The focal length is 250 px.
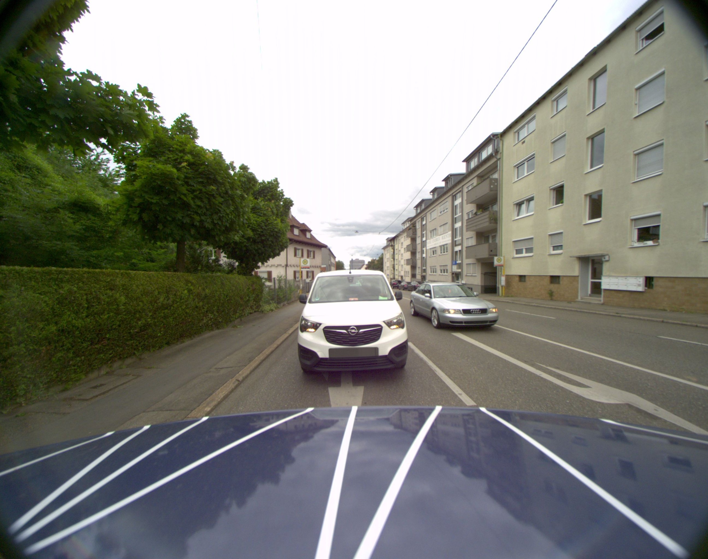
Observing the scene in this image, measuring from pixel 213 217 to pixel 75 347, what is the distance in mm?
3402

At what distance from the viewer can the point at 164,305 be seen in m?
4.92

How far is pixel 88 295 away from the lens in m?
3.58

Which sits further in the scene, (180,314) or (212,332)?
(212,332)

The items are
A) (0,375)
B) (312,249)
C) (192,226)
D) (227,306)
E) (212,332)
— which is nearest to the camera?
(0,375)

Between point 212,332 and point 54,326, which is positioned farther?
point 212,332

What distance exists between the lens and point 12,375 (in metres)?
2.76

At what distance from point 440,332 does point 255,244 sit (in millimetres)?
7218

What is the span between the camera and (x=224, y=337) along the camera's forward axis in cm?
700

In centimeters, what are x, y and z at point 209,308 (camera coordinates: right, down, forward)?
(-382, 69, 651)

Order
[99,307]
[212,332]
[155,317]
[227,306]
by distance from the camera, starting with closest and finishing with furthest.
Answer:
1. [99,307]
2. [155,317]
3. [212,332]
4. [227,306]

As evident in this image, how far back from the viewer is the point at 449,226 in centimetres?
3171

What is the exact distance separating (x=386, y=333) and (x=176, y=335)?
15.2 ft

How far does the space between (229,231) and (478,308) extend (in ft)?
24.2

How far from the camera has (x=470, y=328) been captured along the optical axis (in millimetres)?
7874

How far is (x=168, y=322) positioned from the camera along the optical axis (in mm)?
5072

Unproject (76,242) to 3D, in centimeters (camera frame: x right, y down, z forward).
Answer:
(-908, -131, 810)

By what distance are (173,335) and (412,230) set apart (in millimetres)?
44790

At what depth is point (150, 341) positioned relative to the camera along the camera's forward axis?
4652 millimetres

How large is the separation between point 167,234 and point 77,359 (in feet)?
9.12

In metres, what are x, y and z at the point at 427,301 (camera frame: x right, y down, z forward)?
(2.46, 0.64, 8.47)

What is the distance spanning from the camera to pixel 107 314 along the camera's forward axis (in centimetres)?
378

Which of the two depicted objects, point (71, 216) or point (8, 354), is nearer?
point (8, 354)
